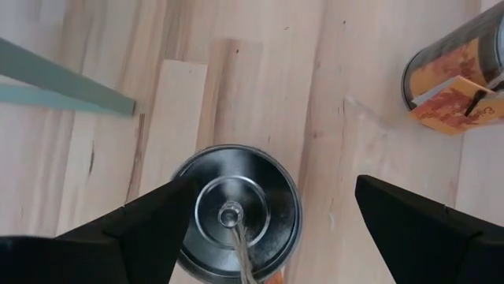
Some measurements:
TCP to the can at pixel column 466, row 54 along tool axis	6.5 centimeters
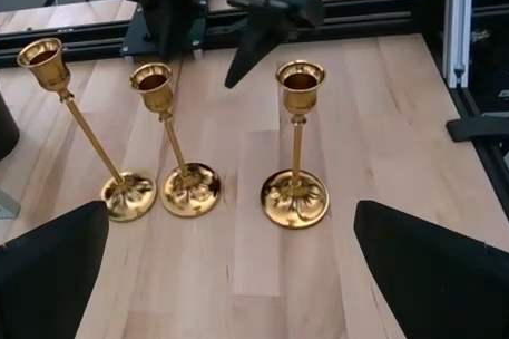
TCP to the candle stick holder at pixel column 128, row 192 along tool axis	25.7 centimeters
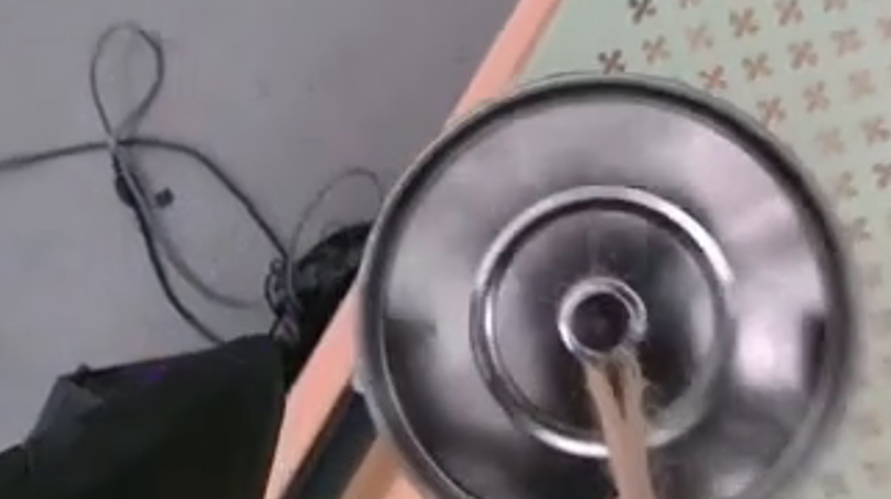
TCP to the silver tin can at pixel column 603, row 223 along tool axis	2.6 centimeters
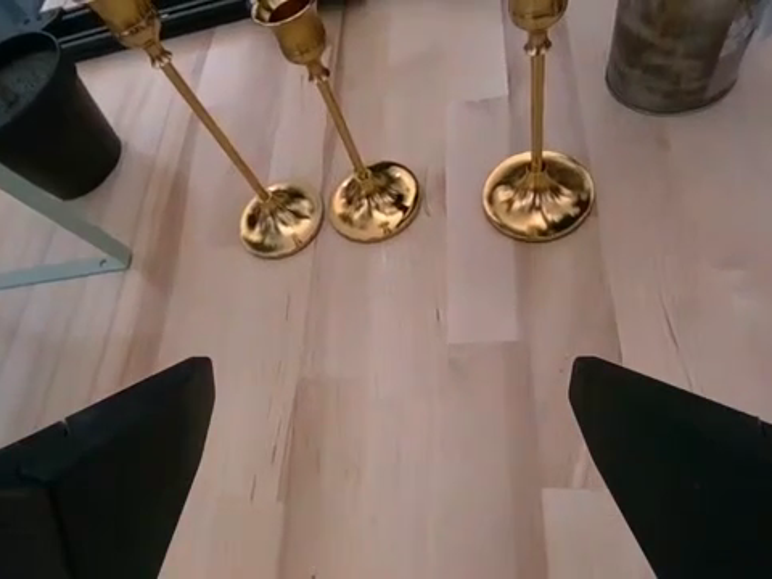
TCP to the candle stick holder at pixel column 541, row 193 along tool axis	22.3 centimeters
